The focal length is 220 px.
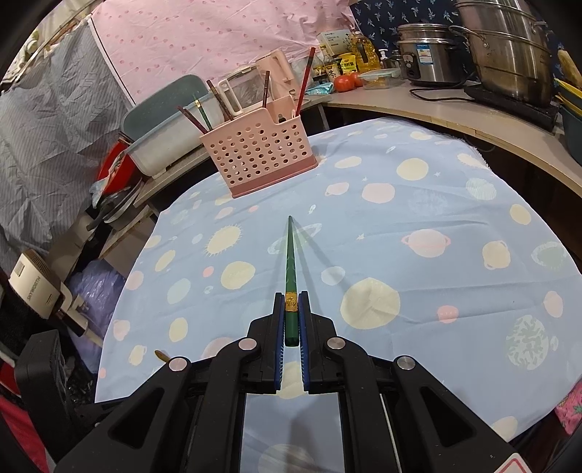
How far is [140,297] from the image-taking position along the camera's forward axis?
323mm

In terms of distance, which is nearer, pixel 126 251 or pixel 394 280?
pixel 394 280

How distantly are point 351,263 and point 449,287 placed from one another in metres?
0.10

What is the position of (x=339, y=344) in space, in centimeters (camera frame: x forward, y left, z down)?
(7.5, -1.7, 3.6)

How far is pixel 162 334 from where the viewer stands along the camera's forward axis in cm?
24.5

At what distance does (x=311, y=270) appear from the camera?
23.8 centimetres

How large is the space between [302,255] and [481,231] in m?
0.21

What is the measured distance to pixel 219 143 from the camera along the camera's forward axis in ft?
1.21

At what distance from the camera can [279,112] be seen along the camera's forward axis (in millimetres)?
388

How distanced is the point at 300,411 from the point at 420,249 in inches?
7.31

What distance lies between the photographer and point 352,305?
191 mm

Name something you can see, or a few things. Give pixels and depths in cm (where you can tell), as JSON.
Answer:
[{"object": "green chopstick", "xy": [290, 261]}, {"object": "pink holder", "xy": [260, 152], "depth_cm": 38.5}]

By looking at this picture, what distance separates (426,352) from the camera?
135 mm

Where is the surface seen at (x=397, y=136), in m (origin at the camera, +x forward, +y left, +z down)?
(0.401, -0.221, -0.229)

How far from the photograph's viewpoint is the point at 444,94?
46.0cm

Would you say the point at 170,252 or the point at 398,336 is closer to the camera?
the point at 398,336

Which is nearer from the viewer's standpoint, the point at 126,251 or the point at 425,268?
the point at 425,268

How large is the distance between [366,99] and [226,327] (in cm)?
73.1
